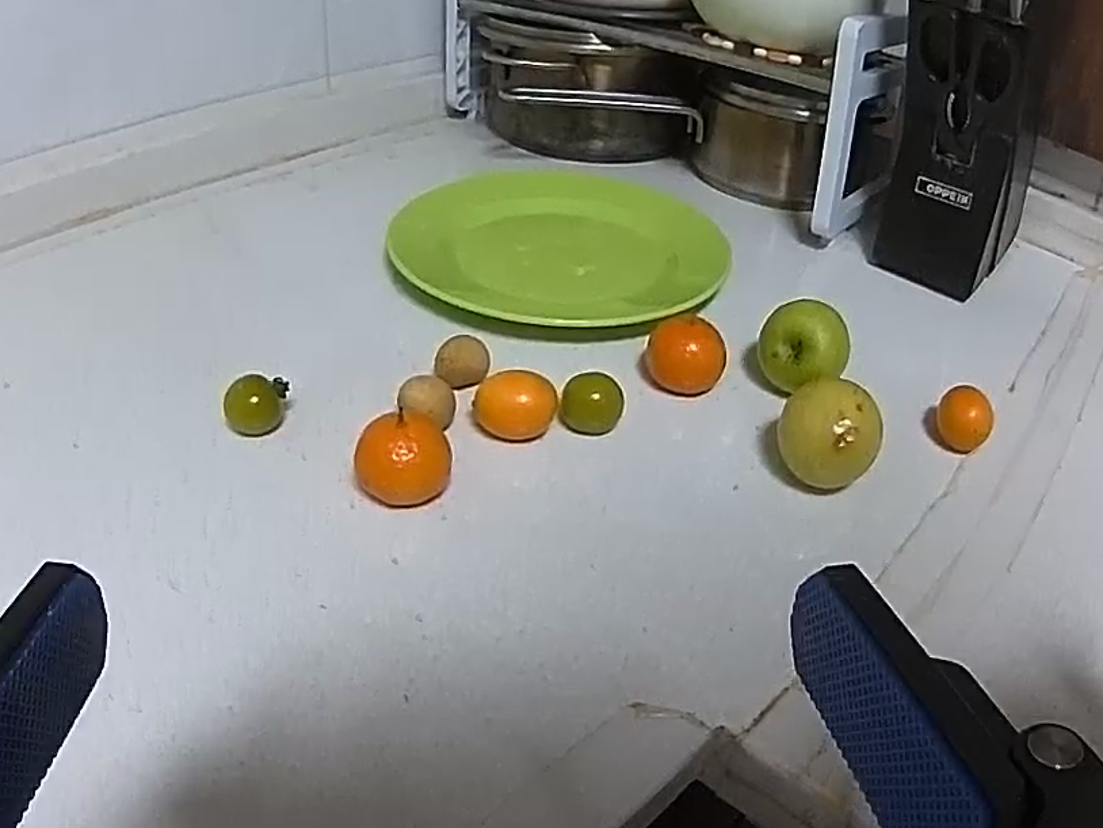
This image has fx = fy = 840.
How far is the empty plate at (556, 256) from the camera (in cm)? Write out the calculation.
Real size ~ 22.0 cm
Opposite edges: (383, 244), (730, 253)
Size in the image = sqrt((730 - 383)**2 + (253 - 244)**2) = 347 px
Distance from the camera = focal length * real size / size in the image = 840 * 22.0 / 347 = 53.3 cm
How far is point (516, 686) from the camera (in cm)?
27.0
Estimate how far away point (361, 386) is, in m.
0.423
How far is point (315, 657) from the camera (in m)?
0.280
